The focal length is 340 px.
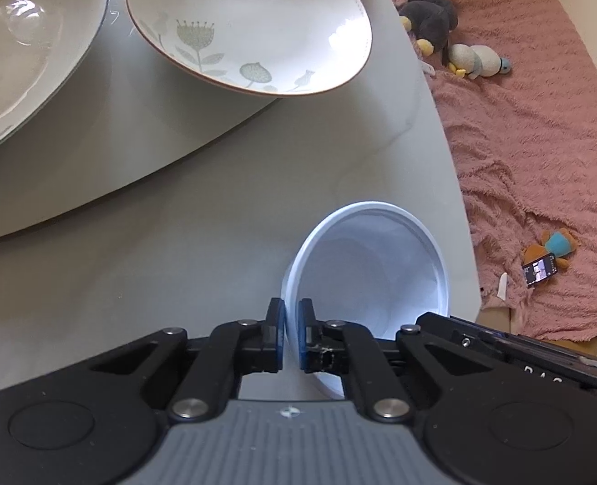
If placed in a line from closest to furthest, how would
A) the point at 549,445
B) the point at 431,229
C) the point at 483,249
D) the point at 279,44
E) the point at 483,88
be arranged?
the point at 549,445 → the point at 279,44 → the point at 431,229 → the point at 483,249 → the point at 483,88

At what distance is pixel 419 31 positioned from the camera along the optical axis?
0.865 meters

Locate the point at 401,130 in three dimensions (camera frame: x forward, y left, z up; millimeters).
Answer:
(292, -93, 100)

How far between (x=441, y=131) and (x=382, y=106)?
0.256 feet

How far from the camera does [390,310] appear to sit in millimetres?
221

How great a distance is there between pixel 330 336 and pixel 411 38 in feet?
3.430

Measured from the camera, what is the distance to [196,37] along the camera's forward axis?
0.644 ft

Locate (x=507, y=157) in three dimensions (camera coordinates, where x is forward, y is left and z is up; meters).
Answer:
(0.993, -0.708, 0.281)

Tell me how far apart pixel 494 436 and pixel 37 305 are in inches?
8.46

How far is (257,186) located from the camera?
0.224 m

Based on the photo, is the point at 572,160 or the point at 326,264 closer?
the point at 326,264

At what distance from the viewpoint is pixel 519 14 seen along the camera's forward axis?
0.897 m

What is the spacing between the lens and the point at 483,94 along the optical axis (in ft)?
3.252

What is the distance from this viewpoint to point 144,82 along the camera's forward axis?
182mm

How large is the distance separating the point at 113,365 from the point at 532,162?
4.118 ft

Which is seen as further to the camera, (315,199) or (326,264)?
(315,199)

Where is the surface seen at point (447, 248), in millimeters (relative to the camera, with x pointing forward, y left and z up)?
(295, -136, -6)

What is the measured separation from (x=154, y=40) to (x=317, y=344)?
0.572 ft

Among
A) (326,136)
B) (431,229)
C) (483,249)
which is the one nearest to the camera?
(326,136)

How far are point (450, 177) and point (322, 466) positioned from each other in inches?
12.48

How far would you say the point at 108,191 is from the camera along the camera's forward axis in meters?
0.169

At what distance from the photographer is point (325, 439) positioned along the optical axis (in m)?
0.054
